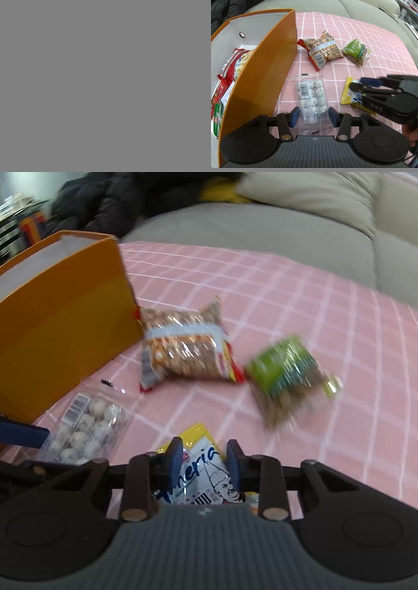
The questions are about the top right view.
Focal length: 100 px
Taking depth into account, what's the distance between the orange box @ [262, 72] and the pink checked cloth @ [372, 42], in inches?
14.1

camera distance: the orange box @ [262, 72] less than the pink checked cloth @ [372, 42]? Return a boolean.
true

Report the depth value at the green packet @ [355, 51]. (in inches)
8.2

